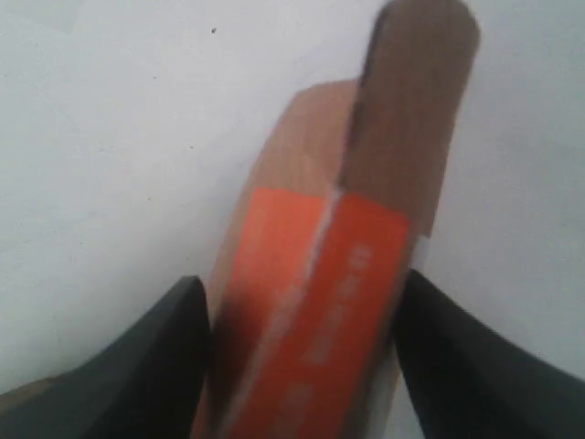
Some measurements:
How far from the camera would you say the surface at (544, 331) is? Its depth is about 19.9 cm.
How far from the camera would you say the surface at (529, 281) is? Its depth is about 20.4 cm.
How far from the camera would you say the surface at (485, 13) is? Its depth is about 22.5 cm.
How far from the camera would you say the surface at (525, 141) is? Its depth is about 21.4 cm.
How far from the camera would you say the surface at (540, 72) is? Its depth is about 21.8 cm.
How far from the camera would you say the surface at (515, 280) is? Its depth is about 20.5 cm.
